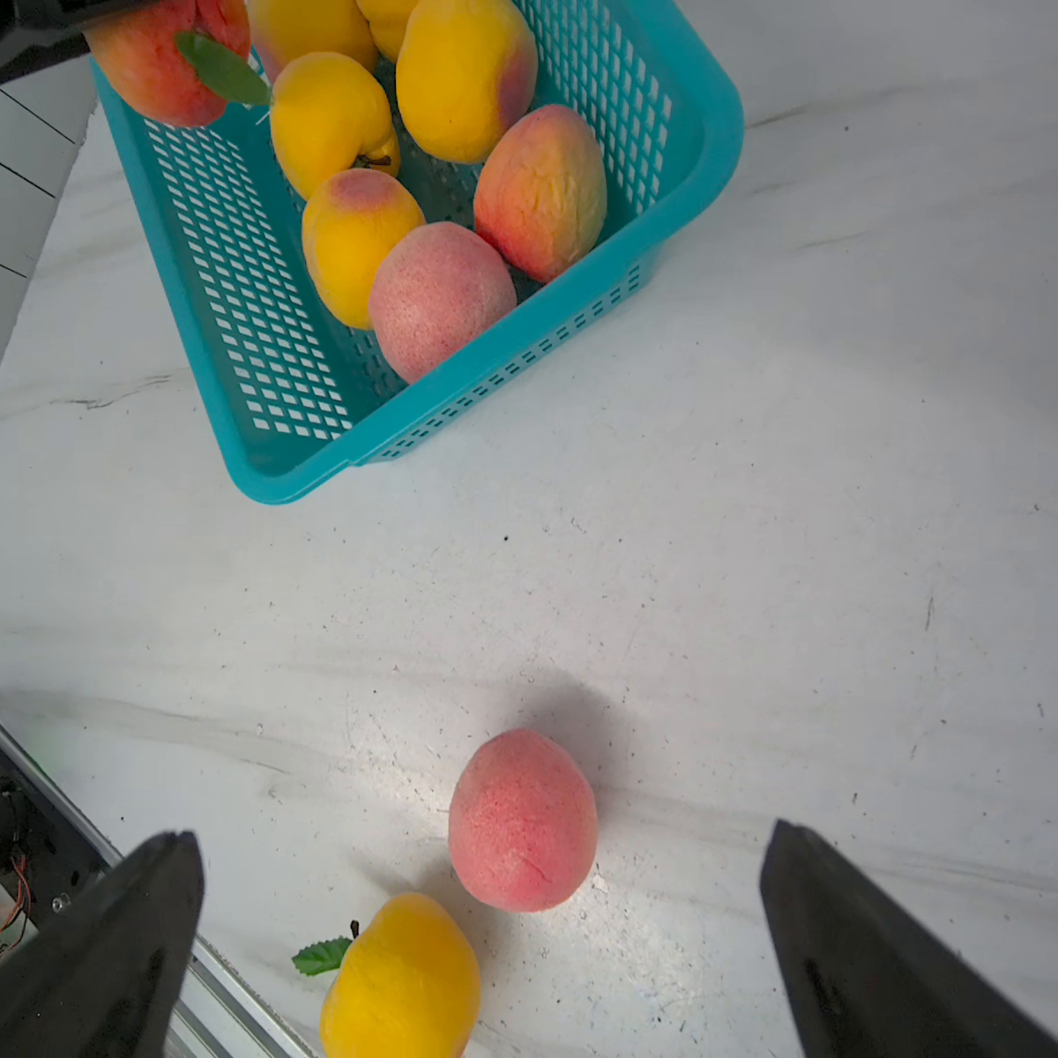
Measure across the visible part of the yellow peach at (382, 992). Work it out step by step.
Physical size ≈ 7.7 cm
Endpoints: (320, 1014), (475, 960)
Size in pixels = √((475 − 320)² + (1014 − 960)²) = 164 px
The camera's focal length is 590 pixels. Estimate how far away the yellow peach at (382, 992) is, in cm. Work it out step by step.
Depth = focal length × physical size ÷ size in pixels = 590 × 7.7 ÷ 164 = 27.7 cm
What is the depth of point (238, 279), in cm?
36.5
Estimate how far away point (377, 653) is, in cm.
36.9
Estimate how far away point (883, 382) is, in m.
0.283
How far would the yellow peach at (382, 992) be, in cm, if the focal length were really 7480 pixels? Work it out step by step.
Depth = focal length × physical size ÷ size in pixels = 7480 × 7.7 ÷ 164 = 351.2 cm
